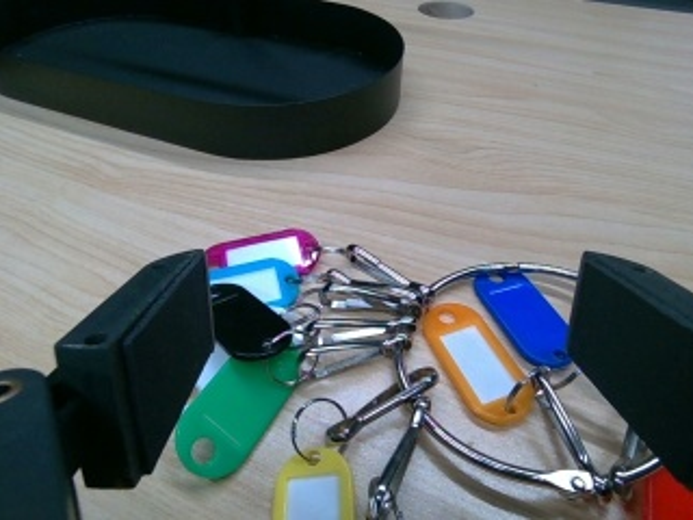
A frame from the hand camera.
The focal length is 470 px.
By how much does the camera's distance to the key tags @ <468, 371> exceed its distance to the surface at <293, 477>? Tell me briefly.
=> 2.4 cm more distance.
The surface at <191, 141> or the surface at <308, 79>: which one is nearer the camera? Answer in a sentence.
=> The surface at <191, 141> is nearer the lens.
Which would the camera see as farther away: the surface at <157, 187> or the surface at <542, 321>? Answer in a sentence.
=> The surface at <157, 187>, it's more distant.
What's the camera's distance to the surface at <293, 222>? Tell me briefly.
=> Looks like 20.6 cm.
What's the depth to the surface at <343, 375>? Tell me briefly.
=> Looks like 15.2 cm.
